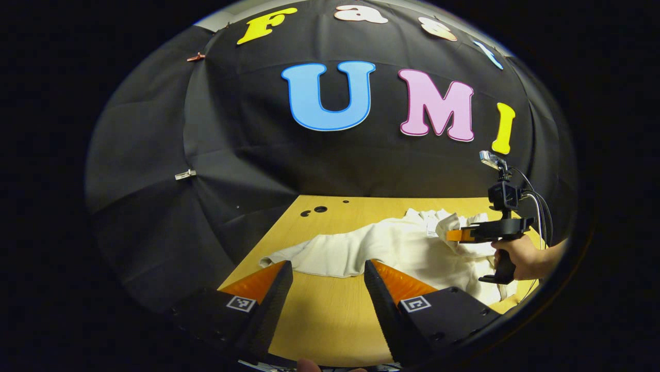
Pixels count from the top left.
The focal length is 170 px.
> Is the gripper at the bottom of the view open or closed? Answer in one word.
Open
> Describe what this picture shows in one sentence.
A fisheye view from a gripper shows a pale piece of fabric on a wooden table, with a hand holding another gripper device at the right and colourful letters on a black cloth backdrop.
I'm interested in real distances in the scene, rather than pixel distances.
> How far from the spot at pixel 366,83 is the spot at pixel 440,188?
Best guess: 59.9 centimeters.
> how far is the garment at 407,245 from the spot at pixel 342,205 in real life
34.4 centimeters or so.
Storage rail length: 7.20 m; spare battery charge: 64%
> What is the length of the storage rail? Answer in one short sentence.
The storage rail is 7.20 m long.
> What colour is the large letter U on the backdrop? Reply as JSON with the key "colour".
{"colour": "blue"}
